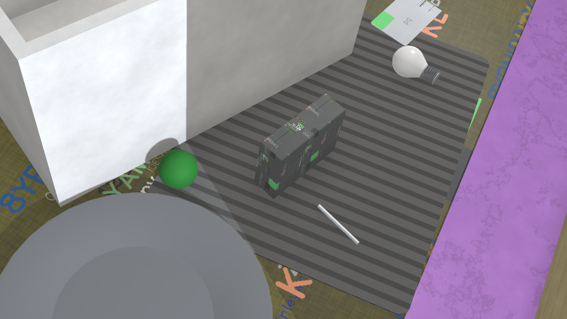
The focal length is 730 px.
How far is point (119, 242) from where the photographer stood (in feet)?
2.286

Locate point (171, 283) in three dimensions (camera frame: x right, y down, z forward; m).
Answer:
(-0.105, 0.116, 0.682)

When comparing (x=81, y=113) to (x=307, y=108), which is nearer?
(x=81, y=113)

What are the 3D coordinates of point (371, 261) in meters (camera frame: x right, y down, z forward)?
(0.087, 0.101, 0.723)

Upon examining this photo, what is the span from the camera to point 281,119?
2.641 ft

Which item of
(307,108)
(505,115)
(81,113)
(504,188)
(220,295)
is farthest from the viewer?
(505,115)

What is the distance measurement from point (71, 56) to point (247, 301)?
271mm

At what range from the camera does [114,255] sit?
0.691 meters

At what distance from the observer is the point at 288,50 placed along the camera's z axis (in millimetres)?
770

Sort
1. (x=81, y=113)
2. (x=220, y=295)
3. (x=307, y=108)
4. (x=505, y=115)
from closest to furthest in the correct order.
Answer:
1. (x=81, y=113)
2. (x=220, y=295)
3. (x=307, y=108)
4. (x=505, y=115)

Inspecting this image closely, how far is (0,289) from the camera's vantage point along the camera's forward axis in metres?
0.648

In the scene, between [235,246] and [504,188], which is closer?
[235,246]

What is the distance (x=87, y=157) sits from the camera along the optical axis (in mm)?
682

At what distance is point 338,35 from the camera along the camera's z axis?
0.817m

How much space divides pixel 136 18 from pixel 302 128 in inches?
8.08

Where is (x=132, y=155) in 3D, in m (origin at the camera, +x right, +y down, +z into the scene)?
(-0.151, -0.004, 0.729)

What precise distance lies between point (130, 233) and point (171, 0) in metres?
0.234

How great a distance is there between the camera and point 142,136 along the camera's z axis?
2.346 ft

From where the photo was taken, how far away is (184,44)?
0.647 metres

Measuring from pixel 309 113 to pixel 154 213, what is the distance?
0.596 feet

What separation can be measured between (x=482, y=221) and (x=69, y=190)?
1.148 meters

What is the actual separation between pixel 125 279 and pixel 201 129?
7.27 inches
